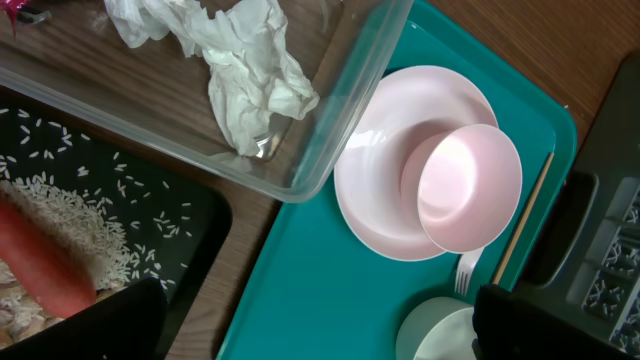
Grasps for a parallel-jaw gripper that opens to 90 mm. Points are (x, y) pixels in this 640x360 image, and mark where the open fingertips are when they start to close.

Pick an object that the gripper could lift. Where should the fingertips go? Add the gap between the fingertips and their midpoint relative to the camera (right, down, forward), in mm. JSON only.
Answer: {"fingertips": [[396, 150], [424, 189]], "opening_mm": 52, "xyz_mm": [87, -10, 315]}

